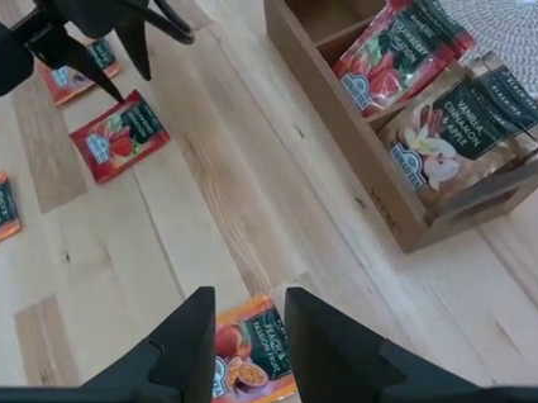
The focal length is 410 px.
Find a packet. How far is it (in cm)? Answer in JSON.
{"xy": [253, 379], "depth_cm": 26.7}
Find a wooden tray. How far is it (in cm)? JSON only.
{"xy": [306, 39], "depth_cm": 30.7}
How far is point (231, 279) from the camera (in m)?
0.299
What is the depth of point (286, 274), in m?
0.292
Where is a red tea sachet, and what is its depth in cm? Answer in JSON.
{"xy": [124, 134], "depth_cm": 36.5}
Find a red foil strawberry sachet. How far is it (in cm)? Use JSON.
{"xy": [414, 39], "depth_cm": 26.9}
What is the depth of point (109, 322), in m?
0.306
